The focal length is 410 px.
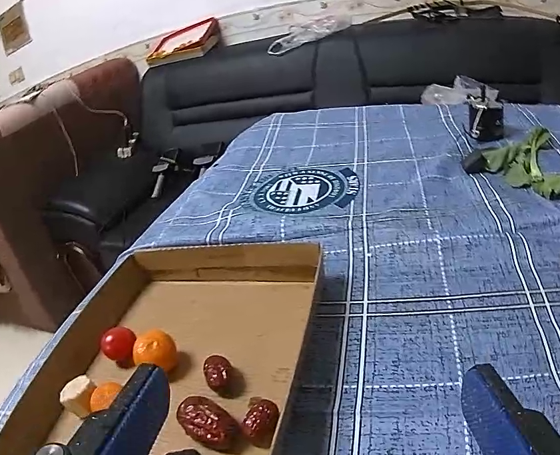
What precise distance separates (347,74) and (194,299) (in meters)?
1.192

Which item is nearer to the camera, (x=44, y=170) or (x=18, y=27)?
(x=44, y=170)

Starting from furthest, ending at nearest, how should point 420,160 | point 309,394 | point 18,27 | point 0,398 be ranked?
point 18,27
point 0,398
point 420,160
point 309,394

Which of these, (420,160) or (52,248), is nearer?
(420,160)

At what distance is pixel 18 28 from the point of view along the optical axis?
1.936 m

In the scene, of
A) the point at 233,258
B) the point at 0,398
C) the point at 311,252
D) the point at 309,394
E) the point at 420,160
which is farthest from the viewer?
the point at 0,398

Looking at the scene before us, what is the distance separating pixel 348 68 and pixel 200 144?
63.8 centimetres

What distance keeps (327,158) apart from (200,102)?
113.9 centimetres

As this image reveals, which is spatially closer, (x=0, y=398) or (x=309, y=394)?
(x=309, y=394)

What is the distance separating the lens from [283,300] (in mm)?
355

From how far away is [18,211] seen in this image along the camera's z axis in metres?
1.313

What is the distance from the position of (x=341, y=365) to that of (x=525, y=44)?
138.4 cm

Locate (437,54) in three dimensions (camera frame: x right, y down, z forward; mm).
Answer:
(525, -605, 1246)

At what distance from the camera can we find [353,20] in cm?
143.7

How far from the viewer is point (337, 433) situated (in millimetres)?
236

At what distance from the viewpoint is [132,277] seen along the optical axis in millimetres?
404

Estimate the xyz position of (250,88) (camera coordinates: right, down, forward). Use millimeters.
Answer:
(-120, -528, 1500)

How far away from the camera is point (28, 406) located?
25.7cm

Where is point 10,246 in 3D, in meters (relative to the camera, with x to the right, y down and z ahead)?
(-1.010, 0.051, 1.294)

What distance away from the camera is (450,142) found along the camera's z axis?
22.64 inches

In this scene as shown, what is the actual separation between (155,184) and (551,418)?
1511mm

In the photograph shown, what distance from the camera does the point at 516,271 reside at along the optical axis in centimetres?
32.2

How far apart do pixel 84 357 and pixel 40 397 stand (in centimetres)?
6.1
